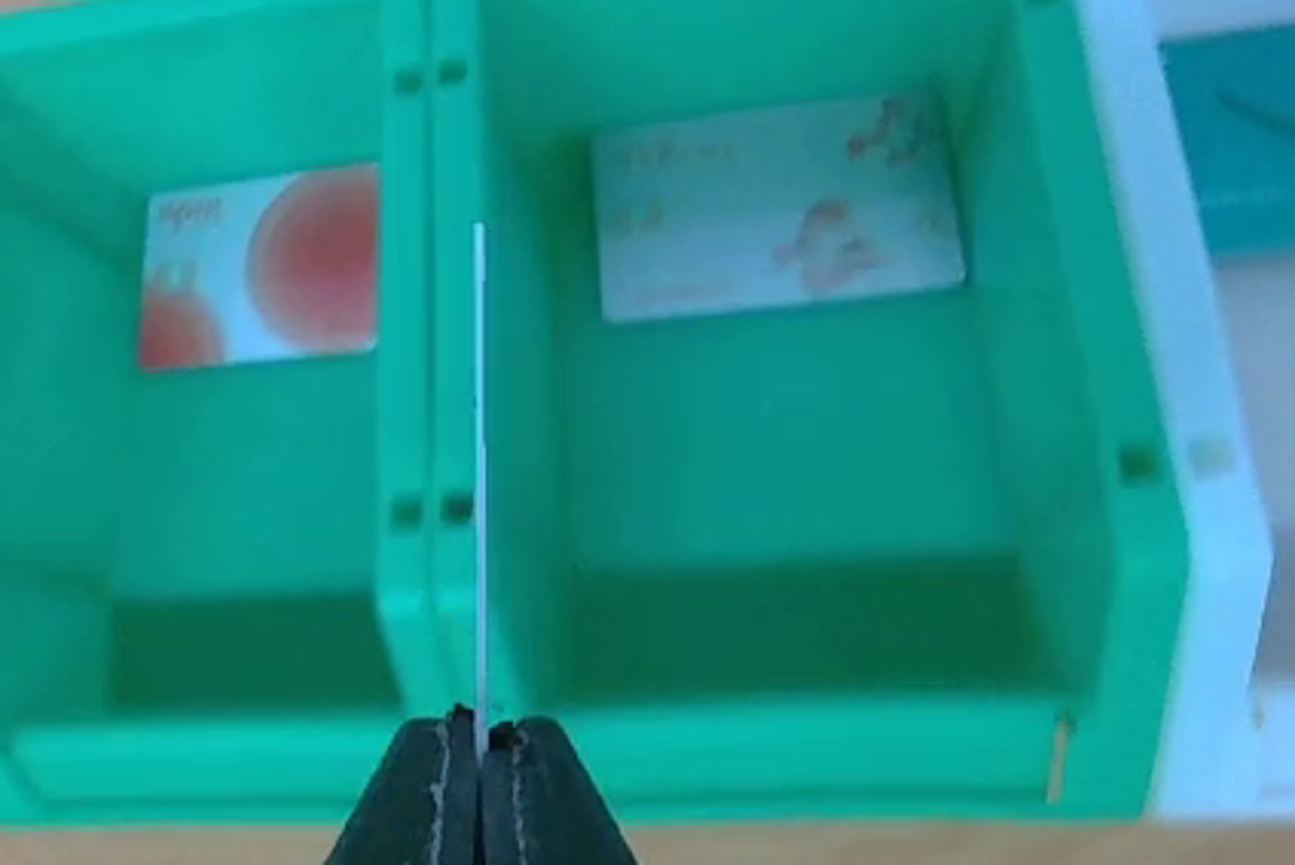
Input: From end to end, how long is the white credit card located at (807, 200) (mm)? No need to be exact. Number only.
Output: 85
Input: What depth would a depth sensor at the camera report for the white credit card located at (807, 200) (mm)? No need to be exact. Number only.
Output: 293
